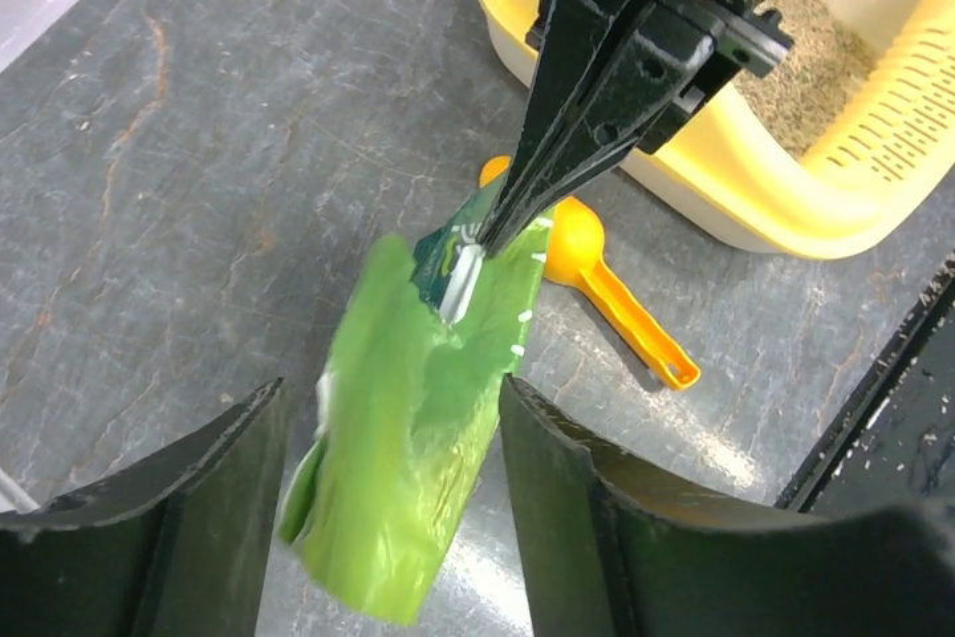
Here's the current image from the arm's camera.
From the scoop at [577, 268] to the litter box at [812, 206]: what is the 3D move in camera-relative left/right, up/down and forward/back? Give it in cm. right by 13.4cm, up by 3.5cm, back by 6.7cm
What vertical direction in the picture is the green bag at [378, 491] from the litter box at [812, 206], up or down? down
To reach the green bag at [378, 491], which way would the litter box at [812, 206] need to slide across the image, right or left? left
